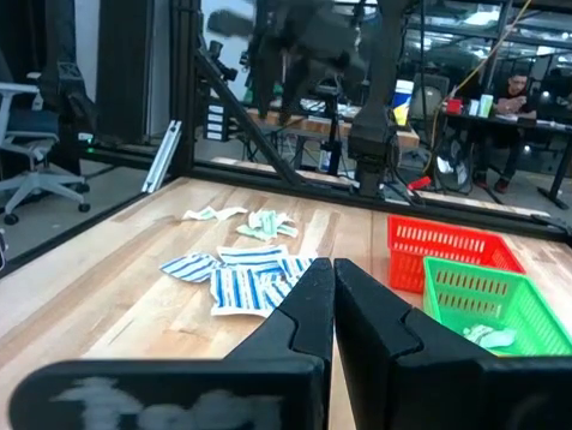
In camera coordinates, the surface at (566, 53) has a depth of 3.49m.
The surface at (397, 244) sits 0.53m from the camera.
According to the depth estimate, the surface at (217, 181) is 0.77m from the camera.
